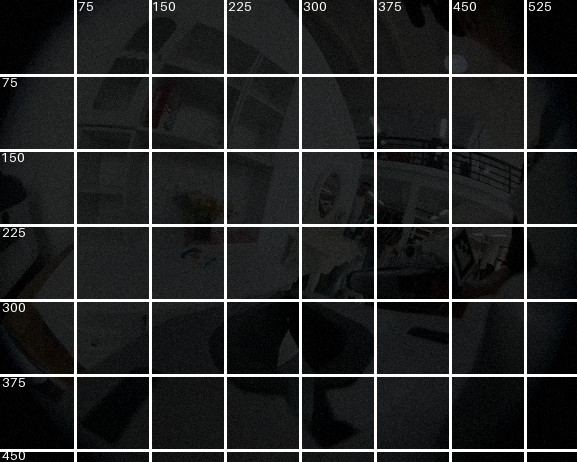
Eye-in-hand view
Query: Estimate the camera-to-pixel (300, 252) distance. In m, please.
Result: 1.30 m.
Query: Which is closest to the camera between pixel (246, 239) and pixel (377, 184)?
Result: Pixel (246, 239).
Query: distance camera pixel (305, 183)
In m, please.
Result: 1.34 m.
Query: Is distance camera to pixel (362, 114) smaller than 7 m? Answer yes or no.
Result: Yes.
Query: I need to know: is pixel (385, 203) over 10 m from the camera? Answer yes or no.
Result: No.
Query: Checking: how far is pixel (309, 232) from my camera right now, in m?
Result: 1.39 m.
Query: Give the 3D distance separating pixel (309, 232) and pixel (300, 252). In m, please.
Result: 0.23 m.
